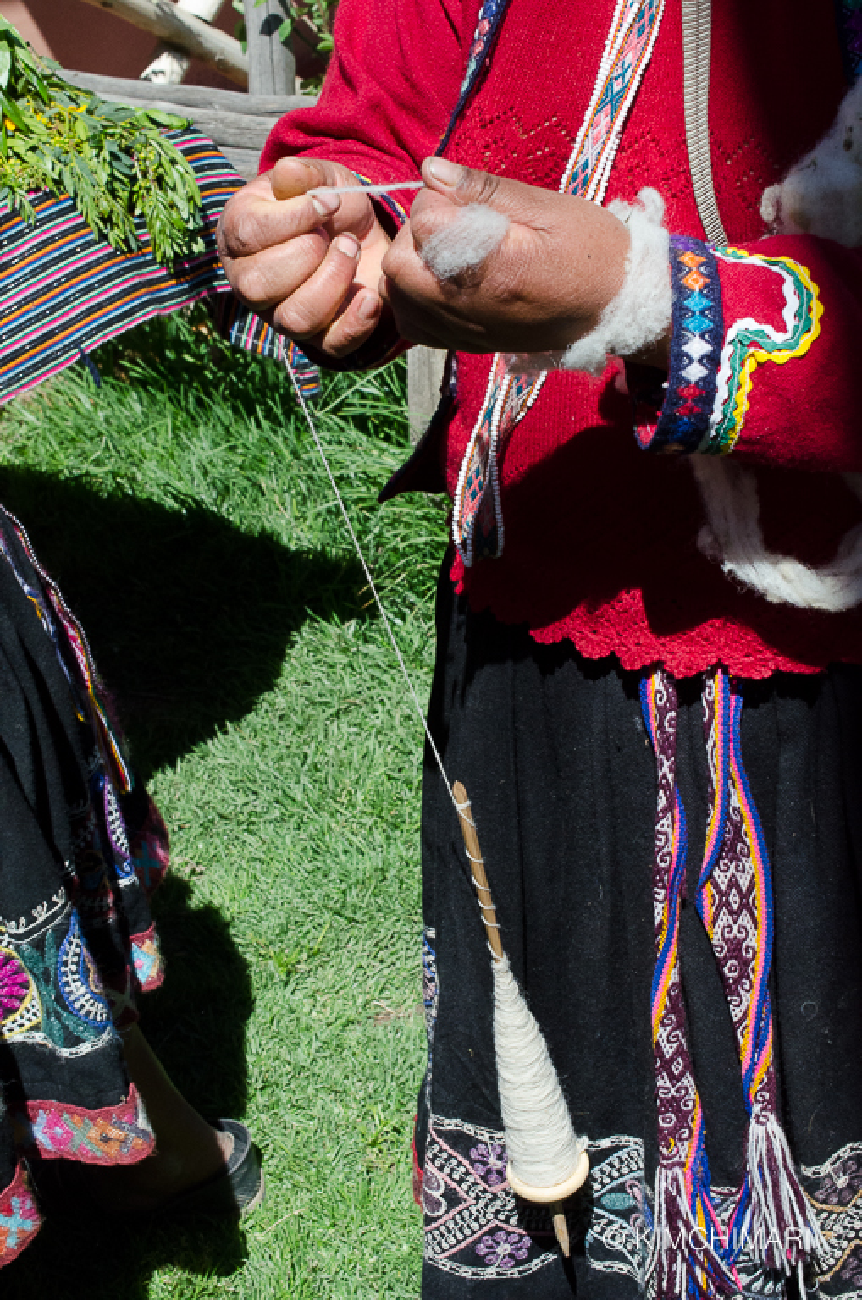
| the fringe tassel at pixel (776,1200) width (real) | 3.4 centimetres |
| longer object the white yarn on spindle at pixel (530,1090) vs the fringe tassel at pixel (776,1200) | the white yarn on spindle |
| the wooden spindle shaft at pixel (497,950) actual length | 29.1 centimetres |
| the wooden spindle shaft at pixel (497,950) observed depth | 99.7 centimetres |
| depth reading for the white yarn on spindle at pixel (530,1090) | 99.8 centimetres |
